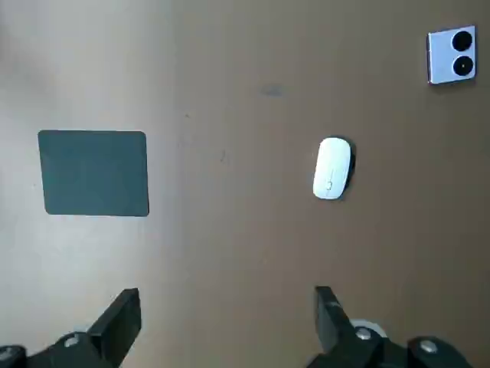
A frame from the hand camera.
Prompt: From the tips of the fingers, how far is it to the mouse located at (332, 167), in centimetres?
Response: 41.5

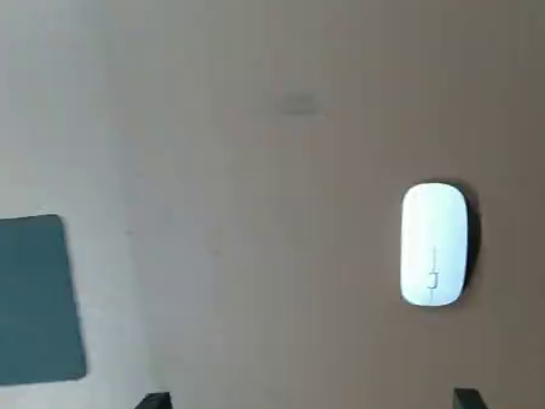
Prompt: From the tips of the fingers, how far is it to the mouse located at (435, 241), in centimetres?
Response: 28.0

